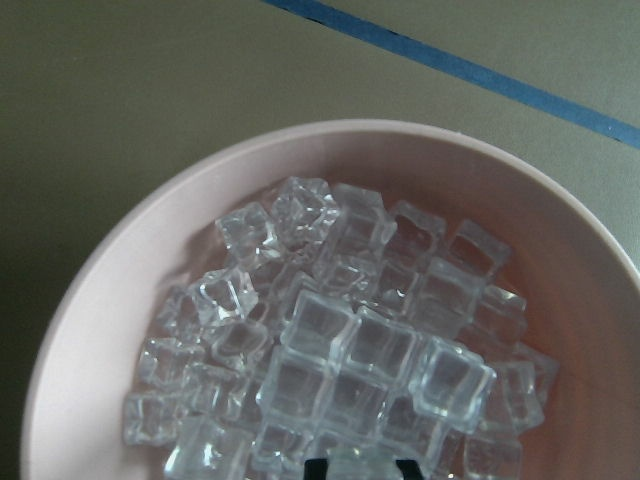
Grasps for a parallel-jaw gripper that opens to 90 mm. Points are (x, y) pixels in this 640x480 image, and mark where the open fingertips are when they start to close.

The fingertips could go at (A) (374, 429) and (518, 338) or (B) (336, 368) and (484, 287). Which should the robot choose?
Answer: A

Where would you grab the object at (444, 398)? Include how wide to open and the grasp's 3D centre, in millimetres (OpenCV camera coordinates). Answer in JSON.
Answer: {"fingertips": [[396, 430], [498, 335]], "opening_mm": 52, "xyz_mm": [47, 54, 171]}

